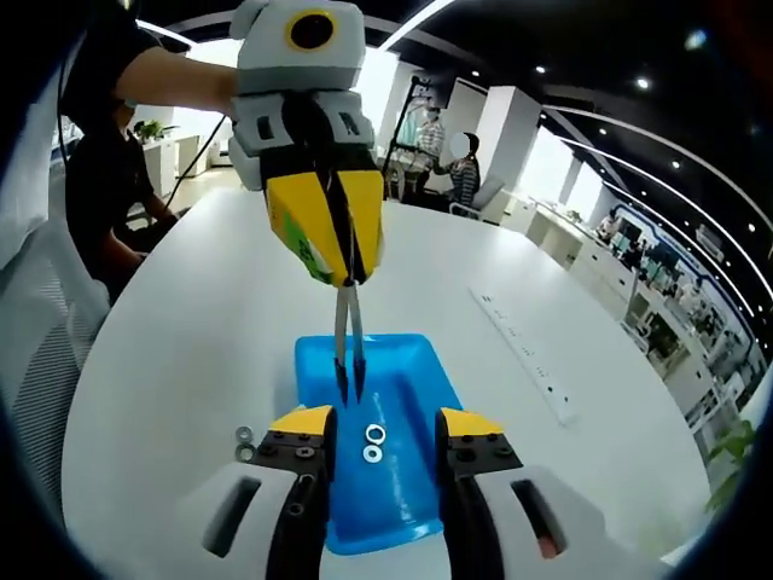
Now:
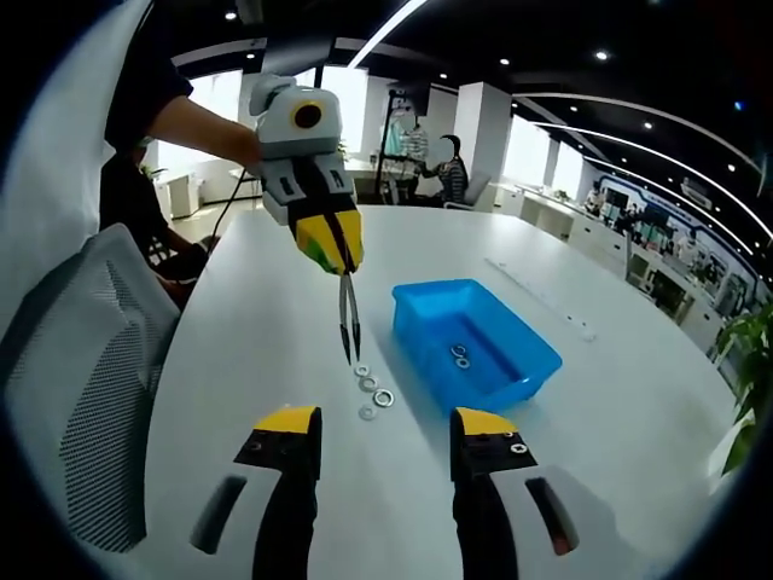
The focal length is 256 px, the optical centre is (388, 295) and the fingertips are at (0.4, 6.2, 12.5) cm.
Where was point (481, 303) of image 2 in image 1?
[423, 367]
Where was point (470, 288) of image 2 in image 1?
[417, 344]
